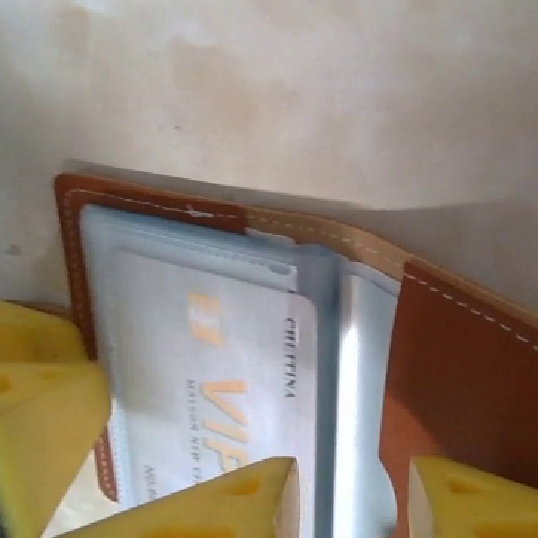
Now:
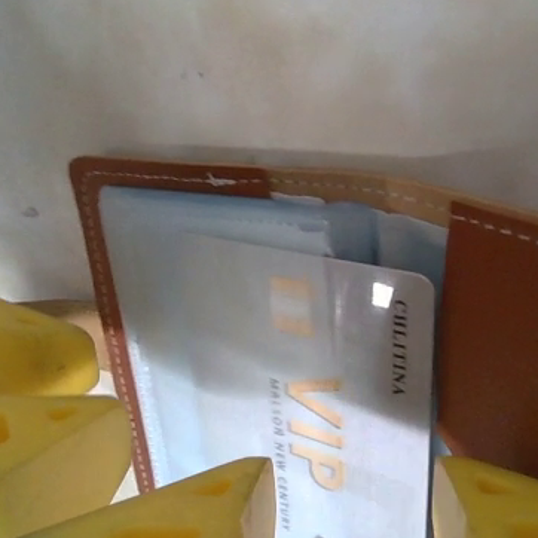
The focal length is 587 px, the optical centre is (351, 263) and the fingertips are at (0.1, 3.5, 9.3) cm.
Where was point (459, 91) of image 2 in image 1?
[406, 150]
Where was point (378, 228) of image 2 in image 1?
[340, 272]
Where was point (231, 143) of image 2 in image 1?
[203, 179]
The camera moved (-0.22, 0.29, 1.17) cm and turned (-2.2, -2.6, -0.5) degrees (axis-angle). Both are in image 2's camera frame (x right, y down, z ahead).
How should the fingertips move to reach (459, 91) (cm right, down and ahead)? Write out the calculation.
Match in image 1: (406, 150)
Lens distortion: small
Without the rotation = (406, 150) rotated by (2.2, 2.6, 0.5) degrees = (435, 126)
Parallax in y = 126 - 91 = 35 px
Pixels from centre = 126 - 263 = -137 px
Depth = (focal length * move down - pixels from centre * move ahead) / parallax = (587 * 0.29 - (-137) * 1.17) / 35 = (170.23 - (-160.29)) / 35 = 330.52 / 35 = 9.4 cm
Right of the camera = (x - centre x) * depth / focal length = (459 - 351) * 9.4 / 587 = 1.7 cm
Down from the camera = (y - centre y) * depth / focal length = (91 - 263) * 9.4 / 587 = -2.8 cm
From the fingertips = (right, down, depth) - fingertips = (1.7, -2.8, 9.4) - (0.1, 3.5, 9.3) = (1.6, -6.3, 0.1) cm
Between the fingers? no
